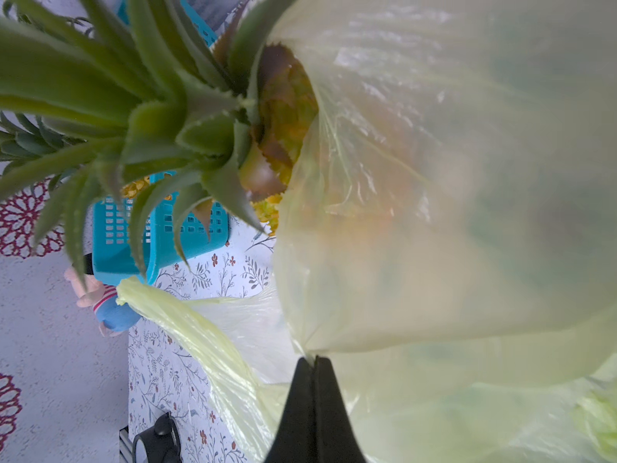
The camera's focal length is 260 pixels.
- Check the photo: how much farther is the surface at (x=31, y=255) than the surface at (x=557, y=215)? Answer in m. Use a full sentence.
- The surface at (x=31, y=255) sits deeper in the scene than the surface at (x=557, y=215), by 0.417 m.
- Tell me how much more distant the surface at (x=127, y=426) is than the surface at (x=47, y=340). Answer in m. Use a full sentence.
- Relative to the camera, the surface at (x=127, y=426) is deeper than the surface at (x=47, y=340) by 0.090 m.
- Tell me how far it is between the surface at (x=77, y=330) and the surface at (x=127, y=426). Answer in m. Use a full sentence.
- The surface at (x=77, y=330) and the surface at (x=127, y=426) sit about 0.265 m from each other.
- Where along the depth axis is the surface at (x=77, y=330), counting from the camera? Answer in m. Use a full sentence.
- The surface at (x=77, y=330) has a depth from the camera of 0.622 m.
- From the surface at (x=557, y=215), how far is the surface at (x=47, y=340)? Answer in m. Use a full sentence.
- The direct distance between the surface at (x=557, y=215) and the surface at (x=47, y=340) works out to 0.871 m.
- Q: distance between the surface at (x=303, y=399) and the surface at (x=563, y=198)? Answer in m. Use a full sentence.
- Measured point to point, the surface at (x=303, y=399) and the surface at (x=563, y=198) are 0.186 m apart.
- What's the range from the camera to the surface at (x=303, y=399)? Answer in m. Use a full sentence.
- From the lens, the surface at (x=303, y=399) is about 0.073 m away.
